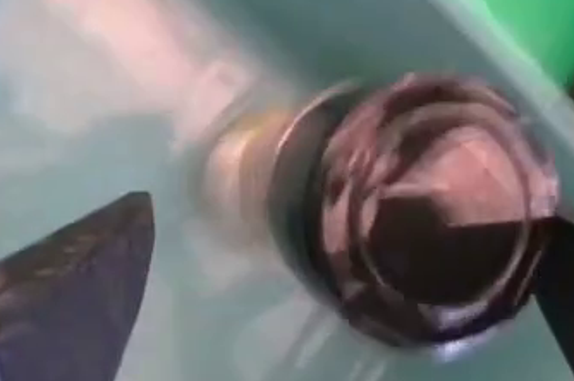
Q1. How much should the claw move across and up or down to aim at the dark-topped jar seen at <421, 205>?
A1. You'd go 10 millimeters right and 13 millimeters up.

